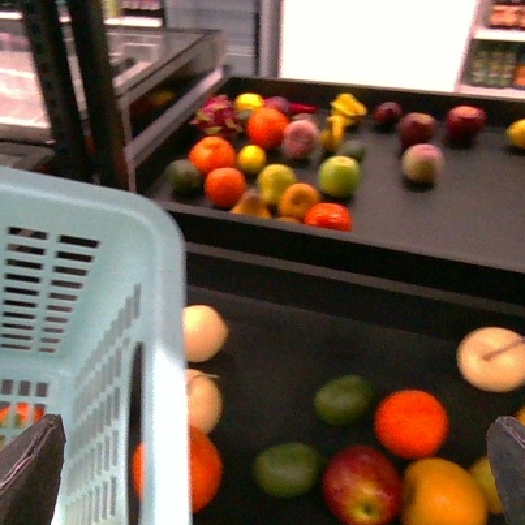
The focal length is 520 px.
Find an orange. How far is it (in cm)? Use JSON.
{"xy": [409, 420], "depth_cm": 57.4}
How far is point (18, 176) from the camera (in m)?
0.30
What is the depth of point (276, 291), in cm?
80.6
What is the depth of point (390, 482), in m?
0.52
